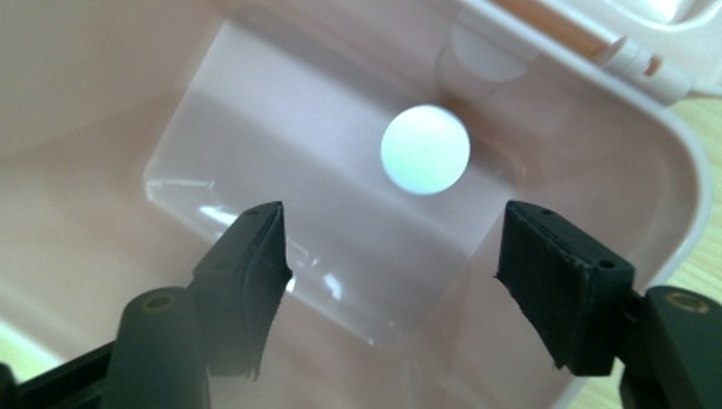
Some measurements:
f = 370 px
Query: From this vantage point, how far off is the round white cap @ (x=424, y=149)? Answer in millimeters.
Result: From the look of it, the round white cap @ (x=424, y=149) is 174 mm from the camera.
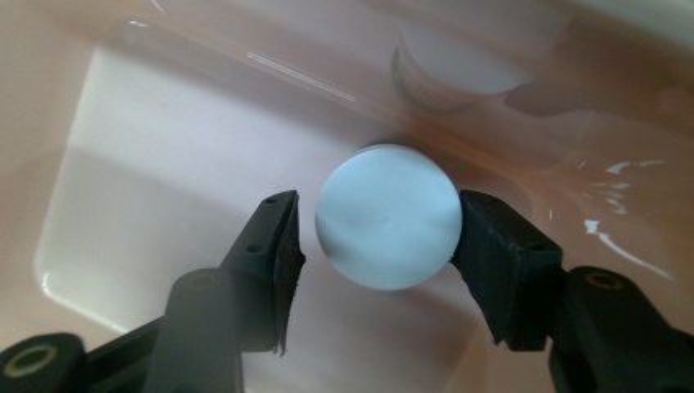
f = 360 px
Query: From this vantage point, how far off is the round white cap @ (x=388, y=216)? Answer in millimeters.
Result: From the look of it, the round white cap @ (x=388, y=216) is 89 mm from the camera.
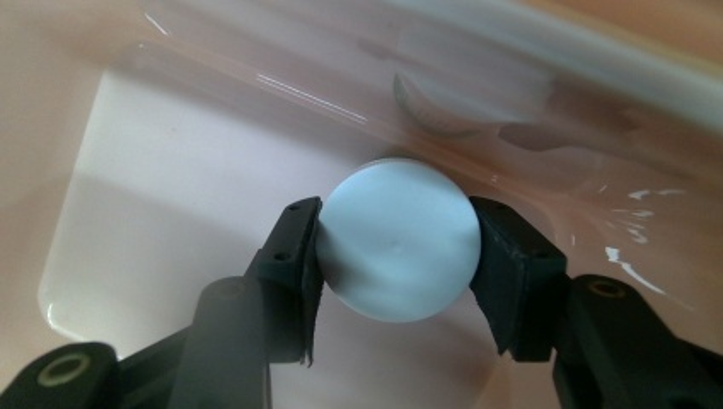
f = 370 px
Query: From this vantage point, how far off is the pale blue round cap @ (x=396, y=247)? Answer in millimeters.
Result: From the look of it, the pale blue round cap @ (x=396, y=247) is 88 mm from the camera.
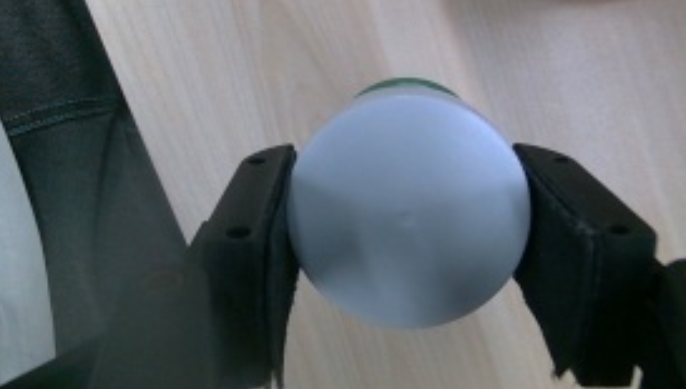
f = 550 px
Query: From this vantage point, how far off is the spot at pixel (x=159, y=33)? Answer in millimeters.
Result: From the look of it, the spot at pixel (x=159, y=33) is 219 mm from the camera.
